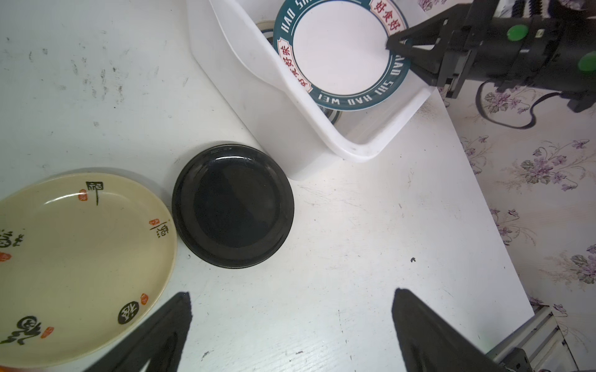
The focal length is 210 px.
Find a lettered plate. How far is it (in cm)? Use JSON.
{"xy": [330, 35], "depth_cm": 28.8}
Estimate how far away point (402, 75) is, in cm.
26.8
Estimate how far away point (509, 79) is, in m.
0.220
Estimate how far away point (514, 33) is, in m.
0.202
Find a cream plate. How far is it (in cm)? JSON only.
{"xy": [90, 242], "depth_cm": 20.6}
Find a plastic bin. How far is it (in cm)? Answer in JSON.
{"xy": [282, 117], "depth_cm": 24.8}
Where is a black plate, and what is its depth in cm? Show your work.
Position in the image: (232, 198)
Edges: (232, 144), (232, 267)
Size in the image = 267 − 144 = 123 px
Physical size ≈ 14.8 cm
Depth = focal length × physical size / size in the image = 210 × 14.8 / 123 = 25.3 cm
